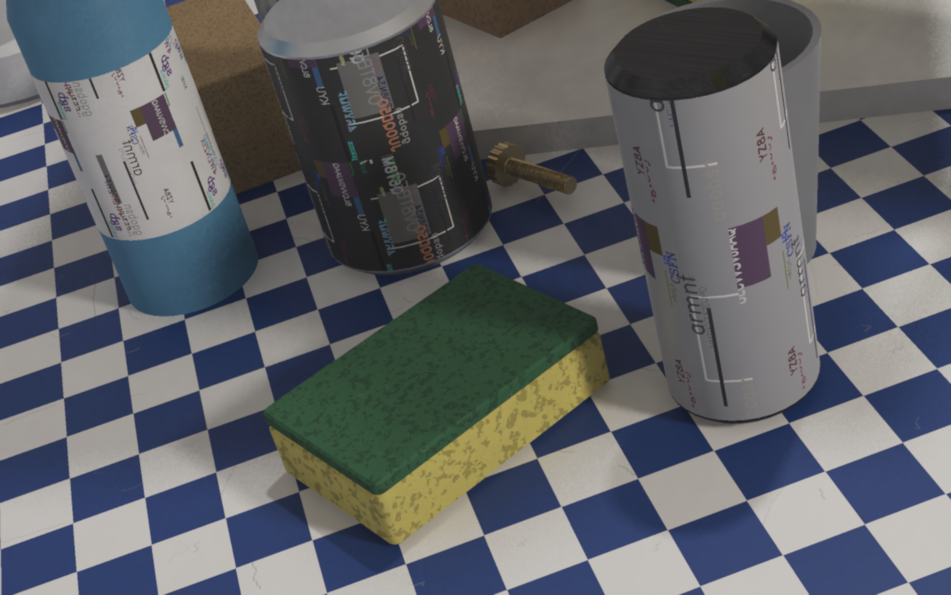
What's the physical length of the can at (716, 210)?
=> Roughly 13.9 cm
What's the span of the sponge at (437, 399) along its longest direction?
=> Roughly 11.0 cm
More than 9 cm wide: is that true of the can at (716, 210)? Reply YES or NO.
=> NO
